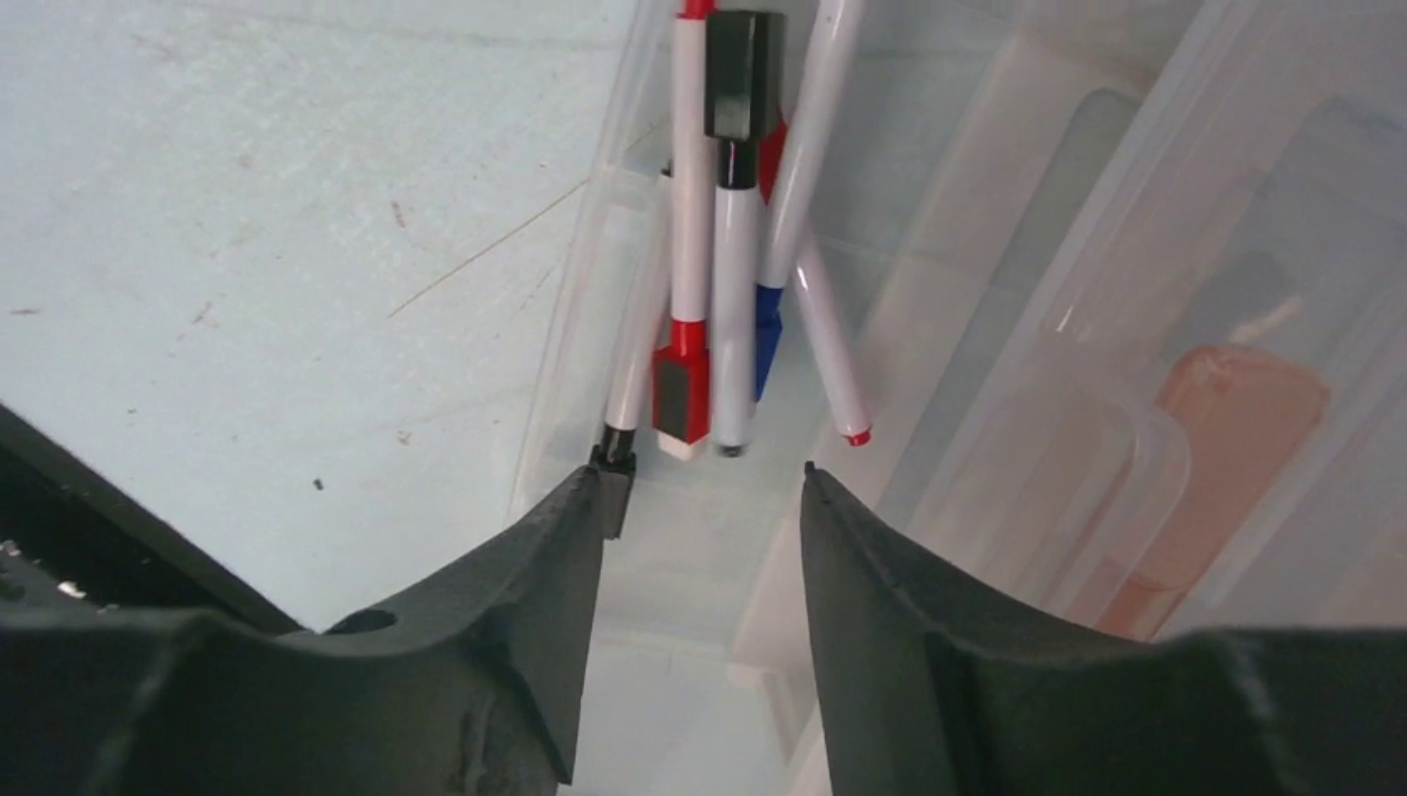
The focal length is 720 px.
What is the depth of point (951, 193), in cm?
19.3
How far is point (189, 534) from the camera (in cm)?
20.7
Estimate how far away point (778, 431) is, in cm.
21.8
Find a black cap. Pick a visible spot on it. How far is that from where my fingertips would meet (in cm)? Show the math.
Where the fingertips would meet: pixel (701, 479), depth ≈ 14.9 cm
Black cap: pixel (745, 32), depth ≈ 13.7 cm
Forward = object depth − fingertip depth = 13.7 − 14.9 = -1.2 cm
Right of the fingertips ≈ 0.9 cm
Down from the fingertips ≈ -8.7 cm
Straight-line distance = √(forward² + right² + down²) = √((-1.2)² + 0.9² + (-8.7)²) = 8.8 cm
